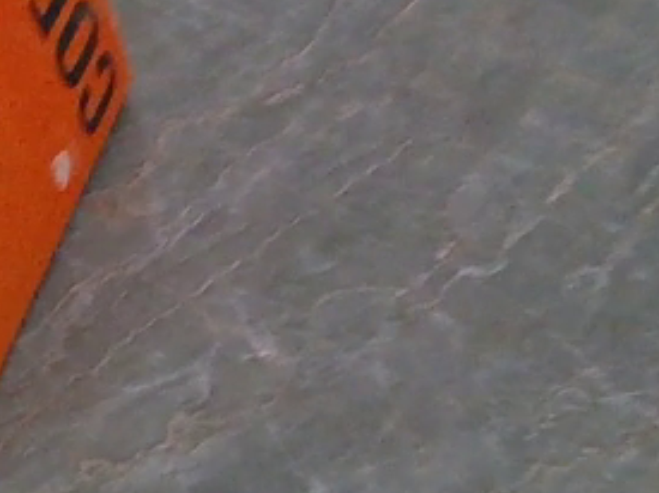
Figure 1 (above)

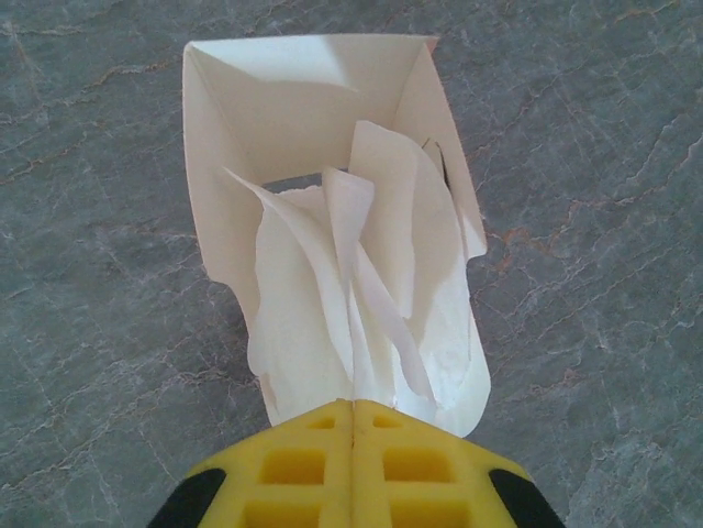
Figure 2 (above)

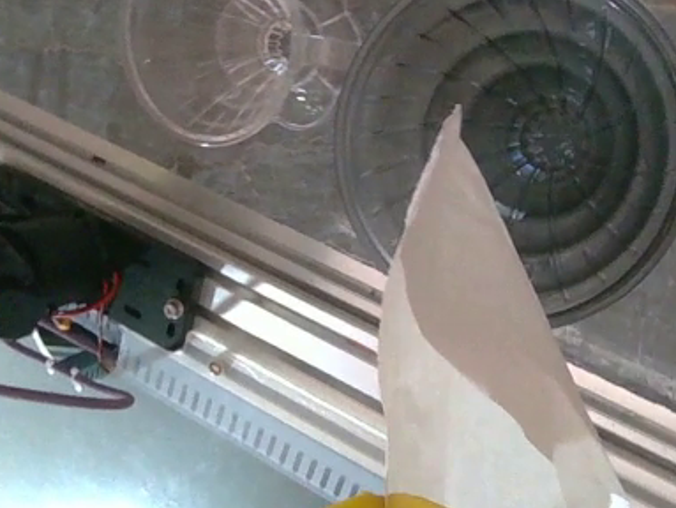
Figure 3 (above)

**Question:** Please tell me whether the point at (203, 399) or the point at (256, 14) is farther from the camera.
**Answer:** the point at (203, 399)

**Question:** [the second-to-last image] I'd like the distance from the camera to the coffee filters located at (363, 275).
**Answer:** 10.7 cm

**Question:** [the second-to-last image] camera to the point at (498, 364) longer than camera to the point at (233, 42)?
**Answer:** yes

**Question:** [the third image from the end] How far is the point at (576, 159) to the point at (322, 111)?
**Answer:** 7.3 cm

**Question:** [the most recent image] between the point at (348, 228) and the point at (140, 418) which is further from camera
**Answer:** the point at (140, 418)

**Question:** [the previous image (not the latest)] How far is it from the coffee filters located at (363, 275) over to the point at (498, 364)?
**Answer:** 15.1 cm

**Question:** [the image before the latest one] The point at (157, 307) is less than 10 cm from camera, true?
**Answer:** no

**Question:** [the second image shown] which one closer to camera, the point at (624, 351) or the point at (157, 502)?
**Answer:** the point at (157, 502)

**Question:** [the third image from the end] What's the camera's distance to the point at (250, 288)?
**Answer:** 24.8 cm

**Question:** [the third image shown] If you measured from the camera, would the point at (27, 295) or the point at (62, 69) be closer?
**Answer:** the point at (27, 295)

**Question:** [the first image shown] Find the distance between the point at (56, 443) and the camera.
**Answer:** 22.1 cm

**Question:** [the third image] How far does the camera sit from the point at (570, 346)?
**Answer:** 36.7 cm

